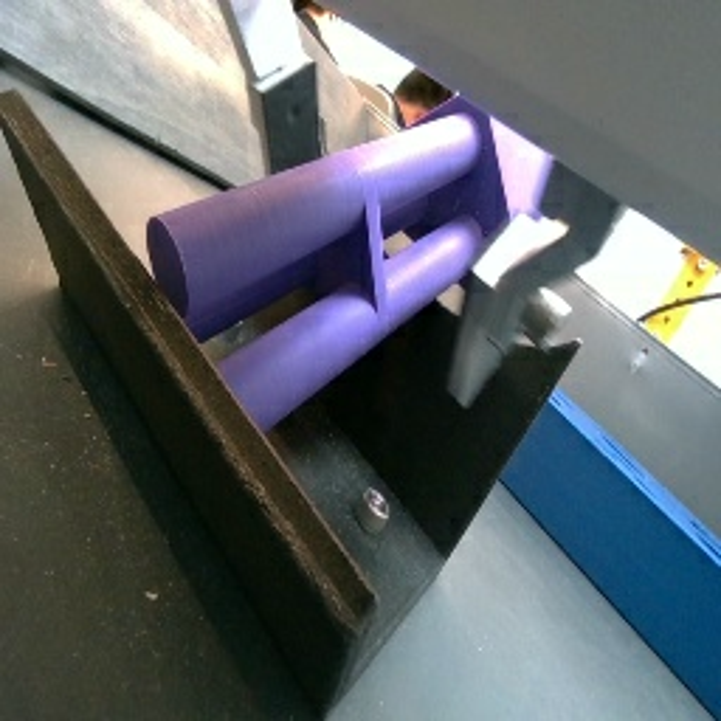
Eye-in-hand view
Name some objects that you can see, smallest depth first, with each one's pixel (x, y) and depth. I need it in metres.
- purple plastic double cylinder: [223, 257]; 0.087 m
- black open holder: [333, 522]; 0.122 m
- metal bolt: [373, 508]; 0.128 m
- metal bolt: [640, 359]; 0.497 m
- yellow part: [697, 271]; 0.526 m

